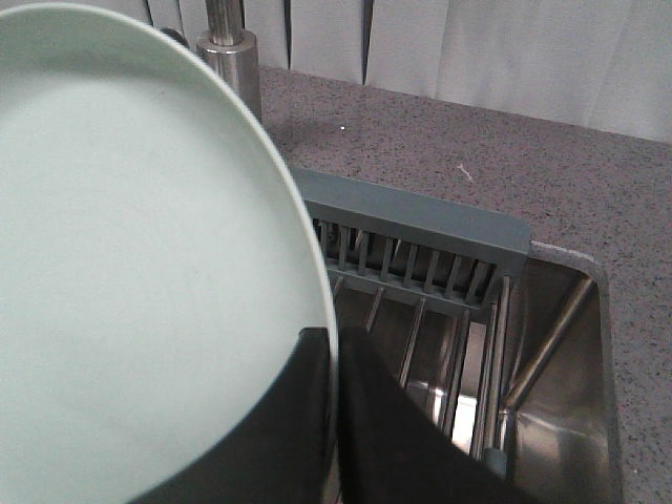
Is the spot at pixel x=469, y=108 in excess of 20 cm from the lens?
yes
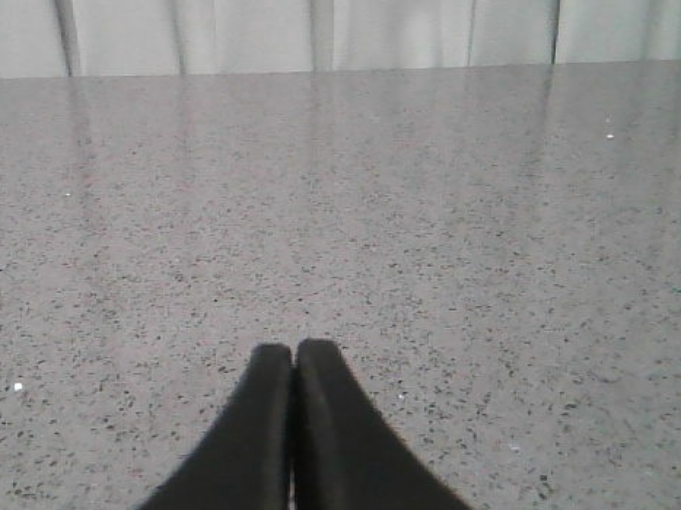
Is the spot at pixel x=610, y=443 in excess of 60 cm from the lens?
no
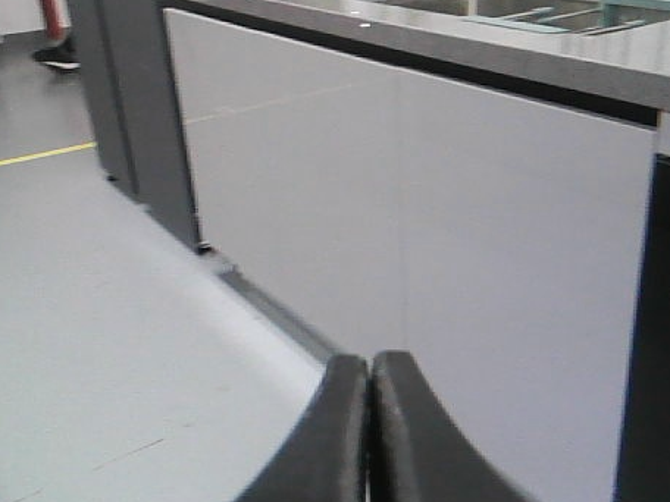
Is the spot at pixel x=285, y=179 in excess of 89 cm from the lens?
yes
